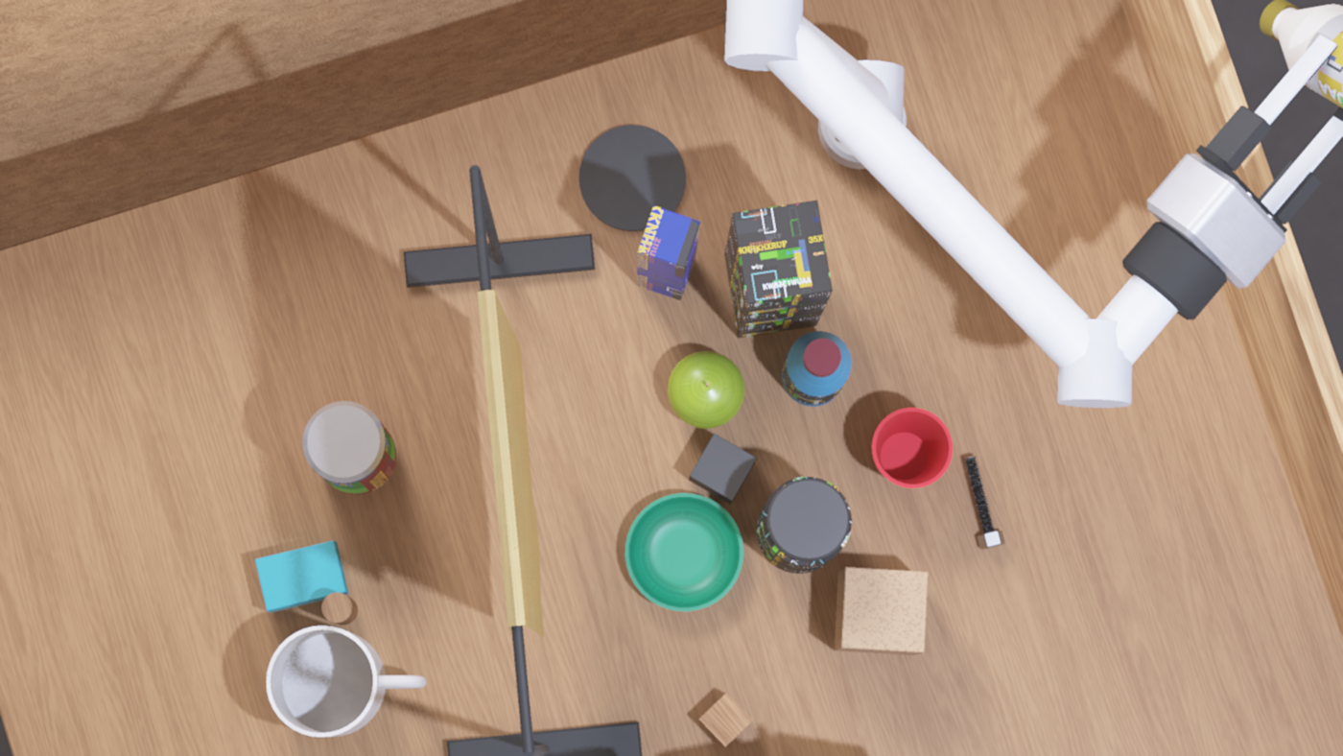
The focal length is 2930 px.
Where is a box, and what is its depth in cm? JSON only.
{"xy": [881, 611], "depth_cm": 237.0}
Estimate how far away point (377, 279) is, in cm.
248.3
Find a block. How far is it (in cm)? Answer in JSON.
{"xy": [301, 576], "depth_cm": 242.2}
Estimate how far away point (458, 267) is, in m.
2.473
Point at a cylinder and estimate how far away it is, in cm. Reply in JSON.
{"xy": [340, 608], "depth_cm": 239.4}
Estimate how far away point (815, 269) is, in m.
2.287
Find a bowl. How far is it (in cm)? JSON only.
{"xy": [684, 552], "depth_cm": 245.5}
